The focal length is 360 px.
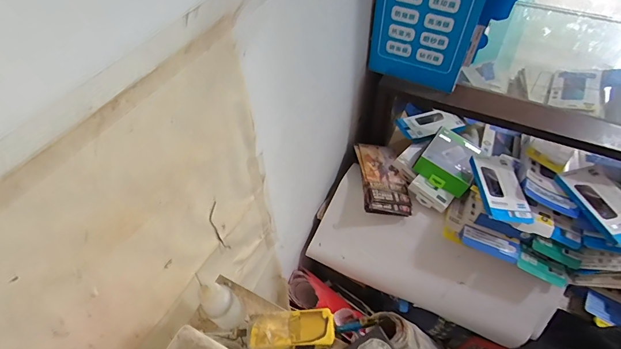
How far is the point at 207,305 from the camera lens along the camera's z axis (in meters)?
0.358

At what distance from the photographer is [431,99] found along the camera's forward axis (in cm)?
85.4

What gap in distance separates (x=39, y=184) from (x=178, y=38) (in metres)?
0.173

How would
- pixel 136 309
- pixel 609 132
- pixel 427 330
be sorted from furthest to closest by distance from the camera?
pixel 427 330, pixel 609 132, pixel 136 309

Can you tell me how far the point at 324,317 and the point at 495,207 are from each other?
1.812ft

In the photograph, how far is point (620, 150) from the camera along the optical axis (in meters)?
0.769

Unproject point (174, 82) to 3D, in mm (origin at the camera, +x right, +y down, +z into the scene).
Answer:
(-135, -91, 355)

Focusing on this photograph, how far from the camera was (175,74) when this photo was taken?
13.89 inches

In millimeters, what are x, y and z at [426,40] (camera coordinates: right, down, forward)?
(251, -291, 778)

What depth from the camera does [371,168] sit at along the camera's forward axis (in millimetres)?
950

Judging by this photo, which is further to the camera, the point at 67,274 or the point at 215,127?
the point at 215,127

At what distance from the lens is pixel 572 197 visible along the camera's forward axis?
31.93 inches

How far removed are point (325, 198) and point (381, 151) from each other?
0.206 metres

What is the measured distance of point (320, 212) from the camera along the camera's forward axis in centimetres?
98.0

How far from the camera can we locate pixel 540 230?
789mm

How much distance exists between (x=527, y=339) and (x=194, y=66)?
95.4 cm

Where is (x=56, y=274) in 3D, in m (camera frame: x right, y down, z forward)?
(-0.222, 0.088, 0.312)

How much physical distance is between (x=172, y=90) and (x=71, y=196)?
0.132 metres

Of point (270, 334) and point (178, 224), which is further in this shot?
point (178, 224)

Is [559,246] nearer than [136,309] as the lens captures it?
No

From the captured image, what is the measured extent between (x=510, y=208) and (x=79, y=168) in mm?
802

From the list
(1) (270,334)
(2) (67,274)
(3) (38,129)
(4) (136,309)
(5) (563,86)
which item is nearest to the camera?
(3) (38,129)

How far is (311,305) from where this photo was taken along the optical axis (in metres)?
0.977
